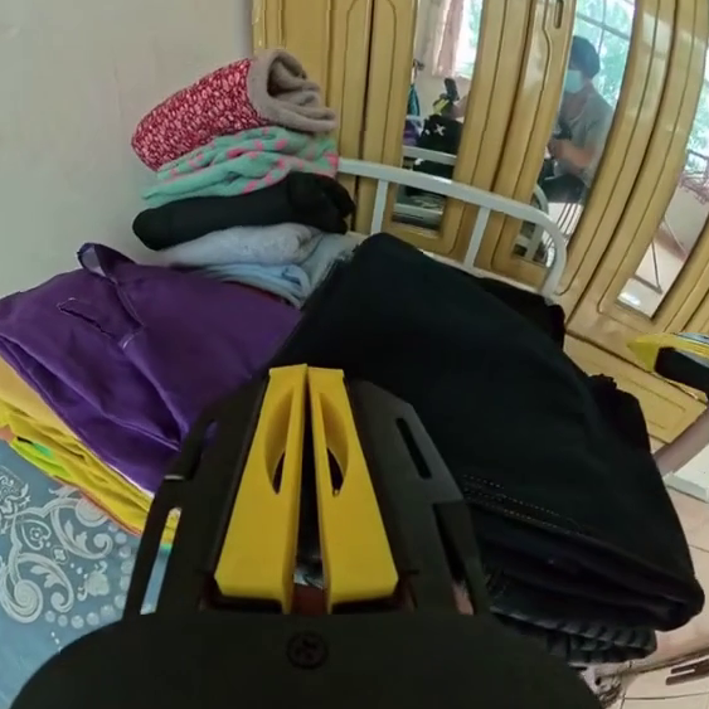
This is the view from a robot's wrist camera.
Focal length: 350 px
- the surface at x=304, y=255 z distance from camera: 50 centimeters.
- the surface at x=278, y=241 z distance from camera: 46 centimeters.
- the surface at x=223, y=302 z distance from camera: 37 centimeters.
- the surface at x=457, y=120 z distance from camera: 68 centimeters.
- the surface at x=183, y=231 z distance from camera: 48 centimeters.
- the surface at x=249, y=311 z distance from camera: 38 centimeters.
